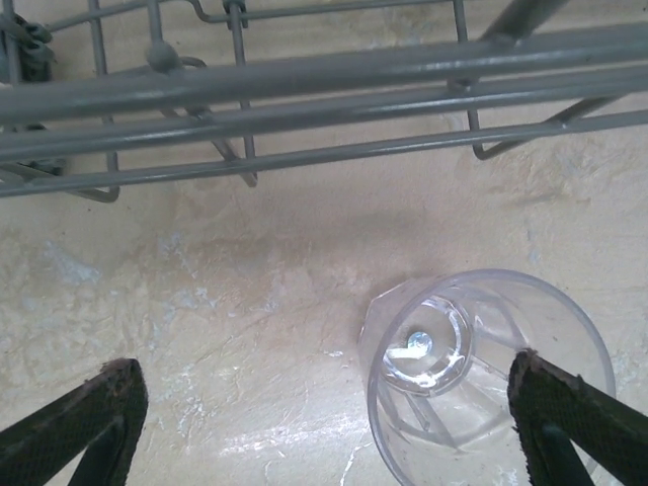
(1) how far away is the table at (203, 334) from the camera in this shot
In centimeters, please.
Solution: 21.3 centimeters
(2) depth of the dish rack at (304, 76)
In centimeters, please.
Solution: 6.3 centimeters
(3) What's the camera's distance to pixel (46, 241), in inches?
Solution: 8.3 inches
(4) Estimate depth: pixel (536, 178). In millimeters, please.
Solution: 223 millimeters
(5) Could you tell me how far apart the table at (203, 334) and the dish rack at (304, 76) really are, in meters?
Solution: 0.179 meters
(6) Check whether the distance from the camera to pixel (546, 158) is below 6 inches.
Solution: no
